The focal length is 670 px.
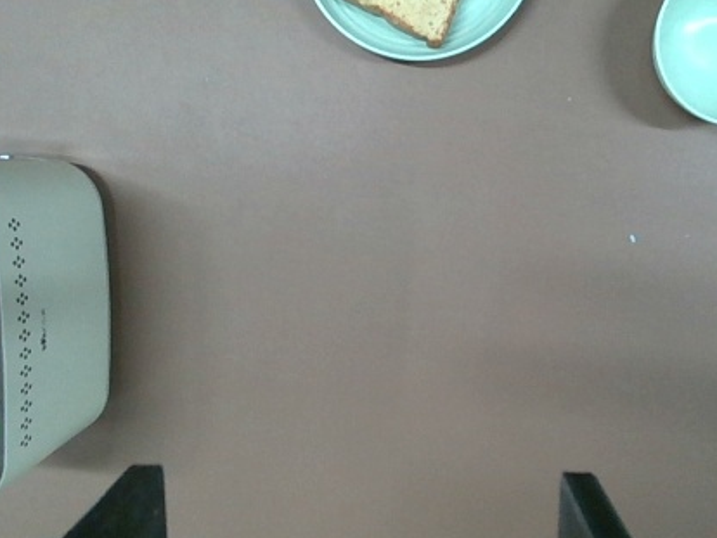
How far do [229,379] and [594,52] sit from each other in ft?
1.445

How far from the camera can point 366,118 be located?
590 mm

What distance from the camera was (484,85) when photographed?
1.884ft

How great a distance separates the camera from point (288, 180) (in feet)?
1.988

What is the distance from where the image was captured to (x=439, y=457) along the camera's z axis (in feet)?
2.046

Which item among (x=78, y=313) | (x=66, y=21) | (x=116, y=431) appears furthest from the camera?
(x=116, y=431)

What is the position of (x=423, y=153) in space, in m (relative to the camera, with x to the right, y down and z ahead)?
(0.058, -0.102, 0.588)

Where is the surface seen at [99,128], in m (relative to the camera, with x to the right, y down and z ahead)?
(-0.233, -0.127, 0.619)

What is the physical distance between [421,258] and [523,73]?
18.5cm

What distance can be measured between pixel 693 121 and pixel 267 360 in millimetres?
435

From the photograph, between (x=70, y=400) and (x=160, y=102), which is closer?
(x=70, y=400)

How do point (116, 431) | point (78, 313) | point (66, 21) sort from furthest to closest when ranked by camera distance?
point (116, 431), point (66, 21), point (78, 313)

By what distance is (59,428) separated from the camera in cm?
56.4

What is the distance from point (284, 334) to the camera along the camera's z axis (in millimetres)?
625

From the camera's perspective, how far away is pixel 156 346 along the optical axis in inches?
25.25

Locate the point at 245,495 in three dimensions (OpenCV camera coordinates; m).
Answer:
(-0.107, 0.216, 0.652)

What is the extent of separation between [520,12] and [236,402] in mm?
434

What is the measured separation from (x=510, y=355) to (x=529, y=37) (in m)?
0.281

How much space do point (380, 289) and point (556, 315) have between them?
0.161 metres

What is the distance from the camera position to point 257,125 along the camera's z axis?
1.976 feet

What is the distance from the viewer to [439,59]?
57.5cm

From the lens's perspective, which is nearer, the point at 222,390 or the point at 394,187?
the point at 394,187

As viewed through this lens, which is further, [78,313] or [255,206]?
[255,206]
